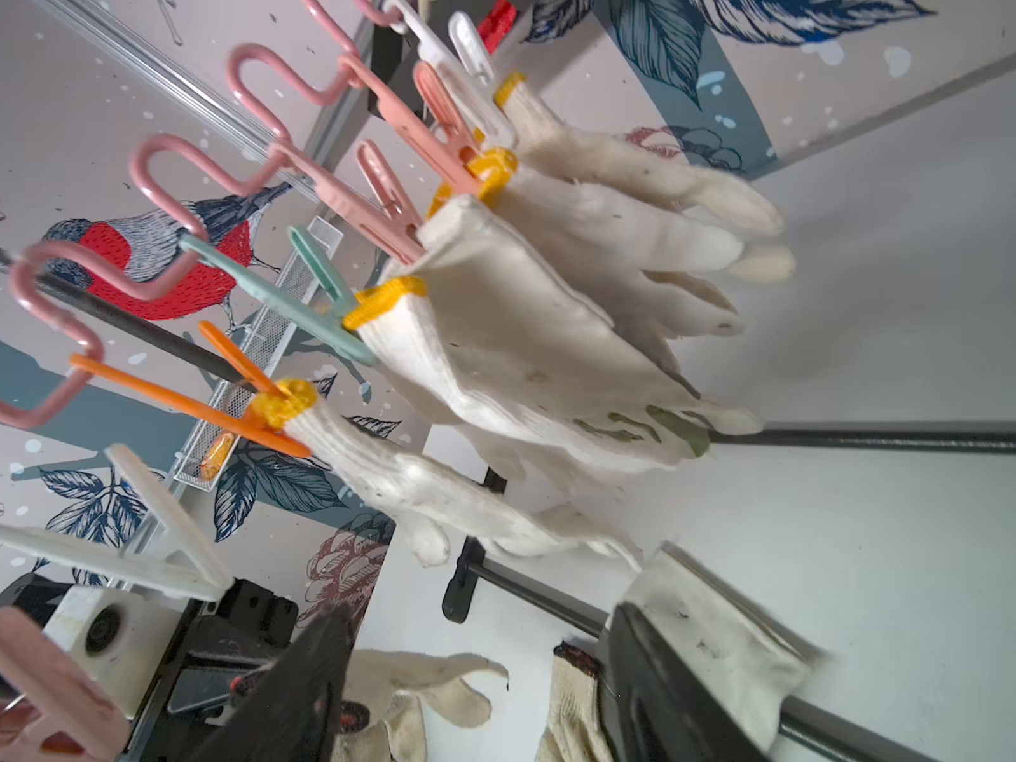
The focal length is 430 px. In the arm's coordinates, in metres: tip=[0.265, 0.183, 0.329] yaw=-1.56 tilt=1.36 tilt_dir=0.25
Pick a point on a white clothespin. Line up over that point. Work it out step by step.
White clothespin: pixel (470, 93)
Going straight down, the gripper lands at: (886, 761)
Gap right in the image: about 0.032 m (measured parallel to the ground, though from here the point appears left of the landing spot)
Gap up in the image: about 0.207 m
Image right, in the arm's axes = (cos(yaw), sin(yaw)) = (cos(-1.56), sin(-1.56)) = (0.011, -1.000)
Image up, in the arm's axes = (-sin(yaw), cos(yaw)) = (1.000, 0.011)
Move = gap right * image right + gap up * image up = 0.032 * (0.011, -1.000) + 0.207 * (1.000, 0.011) = (0.207, -0.030) m
Target = tip + move = (0.265, 0.183) + (0.207, -0.030) = (0.472, 0.153) m
Length of the move = sqrt(0.207^2 + (-0.030)^2) = 0.209 m
Already lined up (within 0.02 m)? 0.209 >= 0.02, so no
